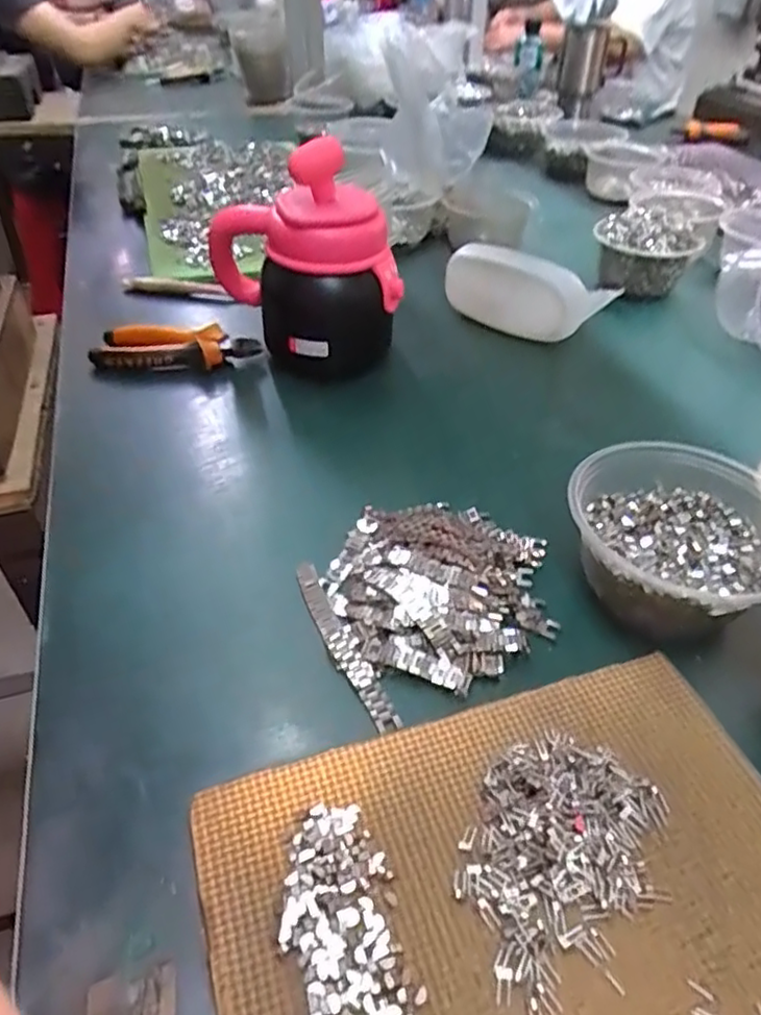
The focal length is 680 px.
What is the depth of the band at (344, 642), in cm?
39.5
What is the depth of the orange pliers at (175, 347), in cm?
63.4
